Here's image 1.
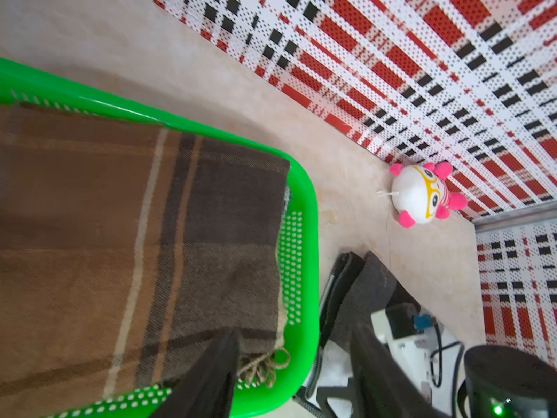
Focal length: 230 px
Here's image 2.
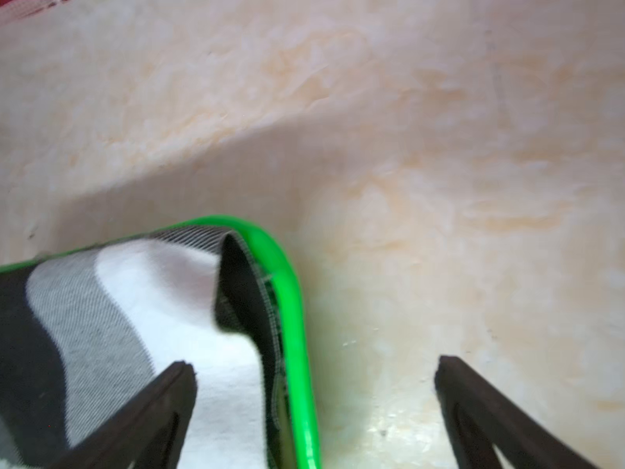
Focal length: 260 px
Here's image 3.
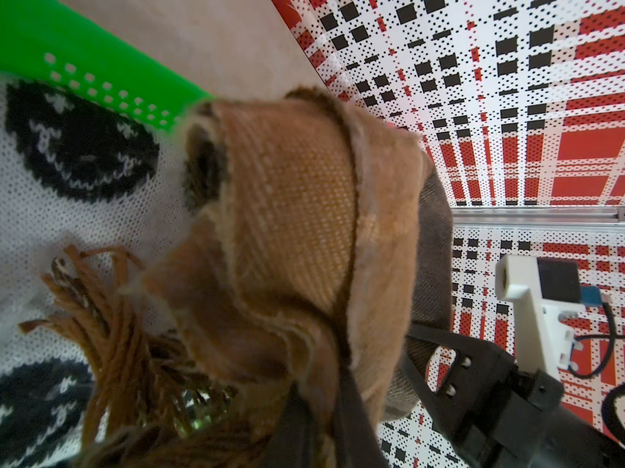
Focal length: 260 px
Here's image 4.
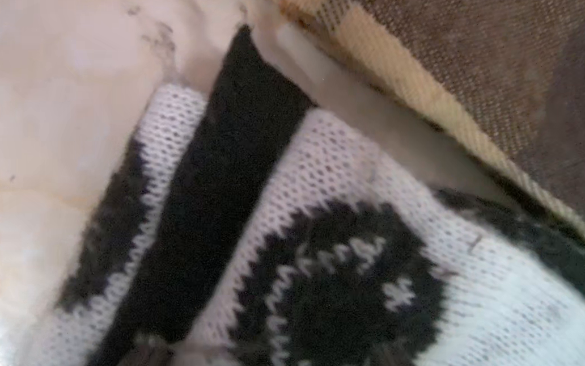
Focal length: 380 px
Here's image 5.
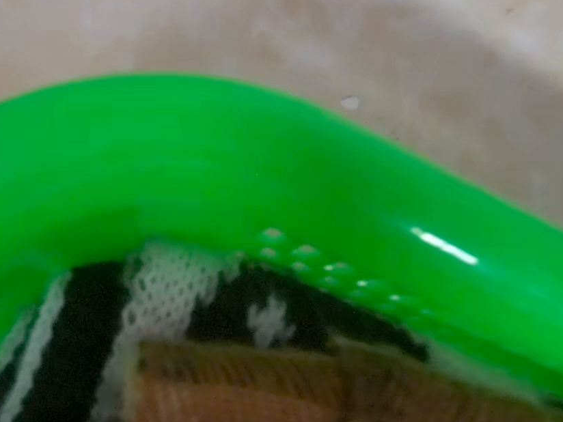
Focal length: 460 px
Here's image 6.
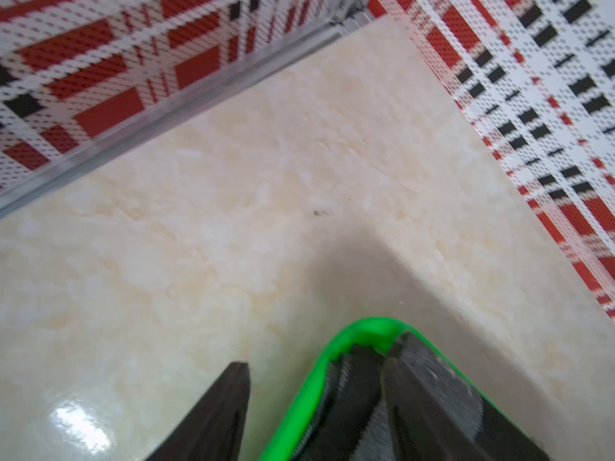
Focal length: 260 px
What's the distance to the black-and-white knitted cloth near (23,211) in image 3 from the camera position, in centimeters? 13.4
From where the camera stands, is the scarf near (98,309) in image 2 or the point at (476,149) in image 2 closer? scarf near (98,309) in image 2
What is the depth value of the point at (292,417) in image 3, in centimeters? 6.9
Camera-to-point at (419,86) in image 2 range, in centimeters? 24.5
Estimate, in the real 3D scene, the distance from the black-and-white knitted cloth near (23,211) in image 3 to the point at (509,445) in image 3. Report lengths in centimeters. 28.1
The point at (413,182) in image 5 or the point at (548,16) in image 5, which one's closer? point at (413,182) in image 5
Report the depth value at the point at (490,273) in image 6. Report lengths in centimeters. 39.1
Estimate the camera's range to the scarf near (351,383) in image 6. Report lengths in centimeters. 18.3
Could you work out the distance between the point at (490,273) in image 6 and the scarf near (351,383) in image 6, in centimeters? 32.8
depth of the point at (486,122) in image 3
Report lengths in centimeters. 42.4
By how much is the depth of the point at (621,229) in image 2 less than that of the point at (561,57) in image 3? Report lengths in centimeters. 10.9
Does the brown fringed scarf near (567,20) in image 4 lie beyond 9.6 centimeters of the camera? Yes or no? Yes
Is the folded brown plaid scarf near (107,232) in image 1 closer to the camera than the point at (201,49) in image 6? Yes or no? Yes
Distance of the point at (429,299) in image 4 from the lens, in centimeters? 11.5
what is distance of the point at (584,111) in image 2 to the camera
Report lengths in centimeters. 20.8
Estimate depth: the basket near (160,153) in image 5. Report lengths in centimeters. 7.0
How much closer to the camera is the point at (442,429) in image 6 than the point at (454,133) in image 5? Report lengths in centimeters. 13.3
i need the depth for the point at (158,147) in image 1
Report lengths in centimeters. 23.3
